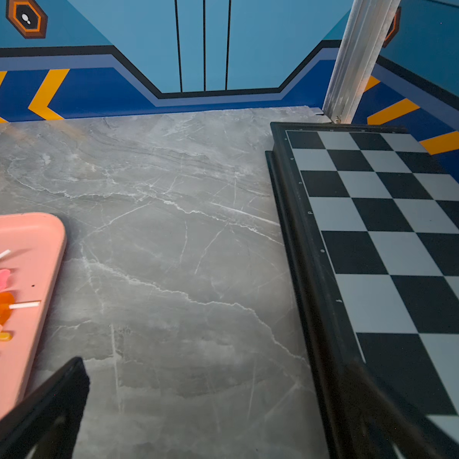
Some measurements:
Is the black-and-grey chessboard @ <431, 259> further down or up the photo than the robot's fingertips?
In the photo, the black-and-grey chessboard @ <431, 259> appears further up.
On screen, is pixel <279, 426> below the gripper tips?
Yes.
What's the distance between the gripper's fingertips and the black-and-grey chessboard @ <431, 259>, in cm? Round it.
The fingertips are 17 cm from the black-and-grey chessboard @ <431, 259>.
